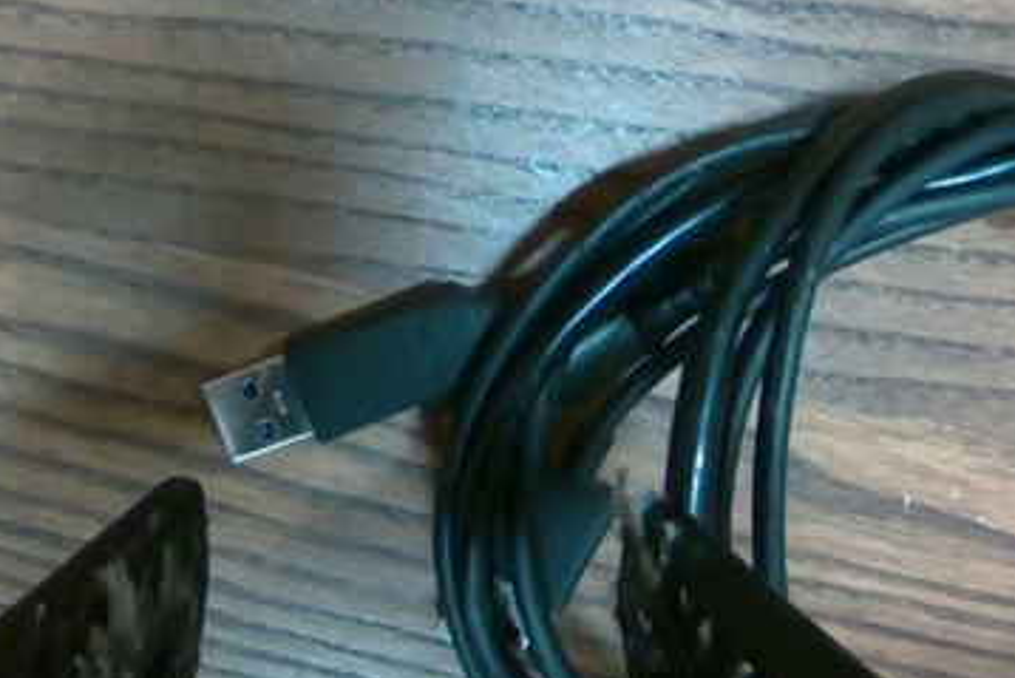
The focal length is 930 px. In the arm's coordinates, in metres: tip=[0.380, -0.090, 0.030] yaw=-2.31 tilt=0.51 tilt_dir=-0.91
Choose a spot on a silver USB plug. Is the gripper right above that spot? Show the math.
Silver USB plug: at (327, 387)
Where the gripper would land: (395, 456)
Offset right in the image ≈ -0.009 m
Offset up in the image ≈ 0.012 m
Image right, in the arm's axes = (cos(yaw), sin(yaw)) = (cos(-2.31), sin(-2.31)) = (-0.674, -0.739)
Image up, in the arm's axes = (-sin(yaw), cos(yaw)) = (0.739, -0.674)
Move = offset right · image right + offset up · image up = -0.009 · (-0.674, -0.739) + 0.012 · (0.739, -0.674) = (0.015, -0.001) m
Goal = tip + move = (0.380, -0.090) + (0.015, -0.001) = (0.395, -0.091) m
Length of the move = √(0.015² + (-0.001)²) = 0.015 m
Lined up (within 0.02 m)? 0.015 < 0.02, so yes
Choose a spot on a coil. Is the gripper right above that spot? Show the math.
Coil: at (834, 202)
Where the gripper would land: (395, 456)
Offset right in the image ≈ 0.054 m
Offset up in the image ≈ 0.036 m
Image right, in the arm's axes = (cos(yaw), sin(yaw)) = (cos(-2.31), sin(-2.31)) = (-0.674, -0.739)
Image up, in the arm's axes = (-sin(yaw), cos(yaw)) = (0.739, -0.674)
Move = offset right · image right + offset up · image up = 0.054 · (-0.674, -0.739) + 0.036 · (0.739, -0.674) = (-0.010, -0.064) m
Goal = tip + move = (0.380, -0.090) + (-0.010, -0.064) = (0.370, -0.154) m
Length of the move = √((-0.010)² + (-0.064)²) = 0.065 m
Lined up (within 0.02 m)? 0.065 ≥ 0.02, so no
